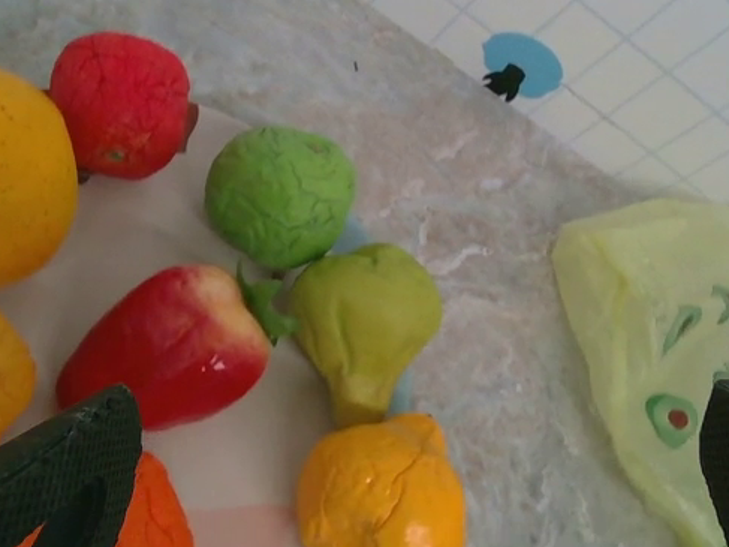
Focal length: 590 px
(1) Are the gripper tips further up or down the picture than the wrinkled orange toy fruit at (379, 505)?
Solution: up
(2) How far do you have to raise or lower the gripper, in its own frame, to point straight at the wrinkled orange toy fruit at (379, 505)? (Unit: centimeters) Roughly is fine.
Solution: down: 12 cm
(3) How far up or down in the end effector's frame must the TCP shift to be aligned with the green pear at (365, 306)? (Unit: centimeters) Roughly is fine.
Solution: down: 8 cm
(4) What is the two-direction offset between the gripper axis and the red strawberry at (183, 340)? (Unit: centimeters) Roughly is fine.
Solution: left: 9 cm and down: 7 cm
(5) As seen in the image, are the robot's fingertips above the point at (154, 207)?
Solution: no
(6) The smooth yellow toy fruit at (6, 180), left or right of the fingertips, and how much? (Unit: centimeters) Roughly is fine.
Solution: left: 13 cm
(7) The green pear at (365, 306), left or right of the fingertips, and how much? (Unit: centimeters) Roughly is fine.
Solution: left: 2 cm
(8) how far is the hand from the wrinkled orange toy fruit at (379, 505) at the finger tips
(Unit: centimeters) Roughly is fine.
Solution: 14 cm
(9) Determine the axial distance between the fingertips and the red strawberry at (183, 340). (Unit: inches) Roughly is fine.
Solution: 4 in
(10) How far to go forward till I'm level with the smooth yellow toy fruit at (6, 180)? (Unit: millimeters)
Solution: 91 mm
